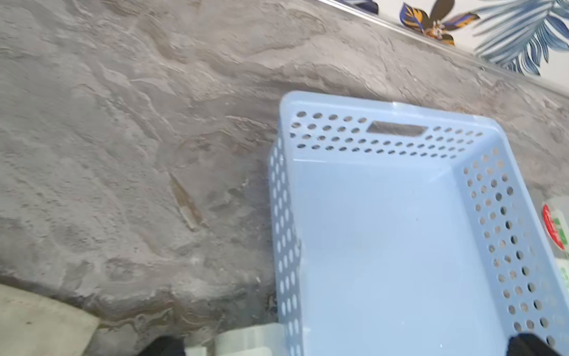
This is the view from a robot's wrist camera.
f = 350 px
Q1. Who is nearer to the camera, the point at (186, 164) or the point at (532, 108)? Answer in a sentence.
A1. It looks like the point at (186, 164) is nearer.

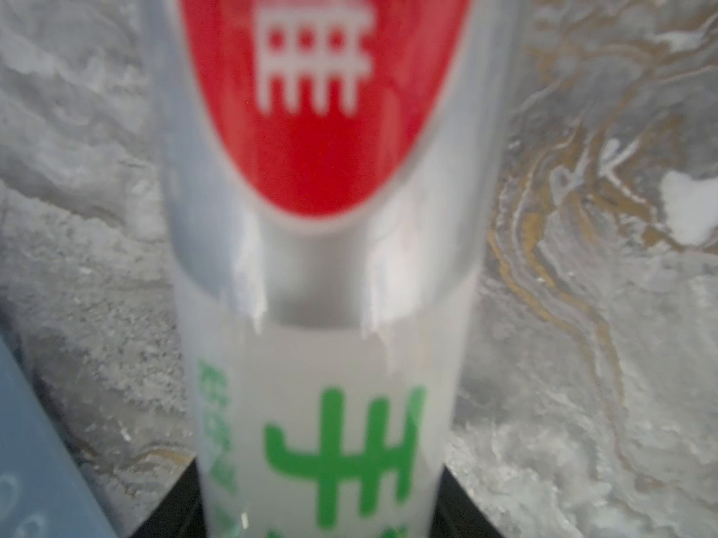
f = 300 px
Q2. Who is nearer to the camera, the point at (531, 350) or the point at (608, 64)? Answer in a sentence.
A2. It looks like the point at (608, 64) is nearer.

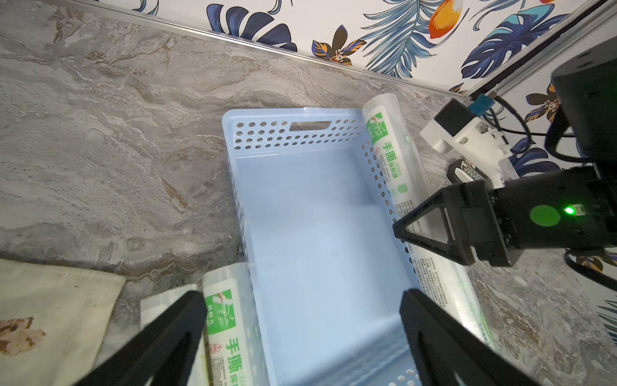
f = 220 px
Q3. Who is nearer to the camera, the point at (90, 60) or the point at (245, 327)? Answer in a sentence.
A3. It looks like the point at (245, 327) is nearer.

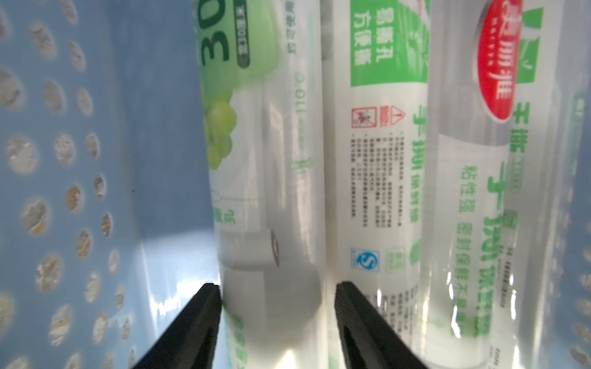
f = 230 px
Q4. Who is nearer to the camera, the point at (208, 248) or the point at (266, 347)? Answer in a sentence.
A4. It looks like the point at (266, 347) is nearer.

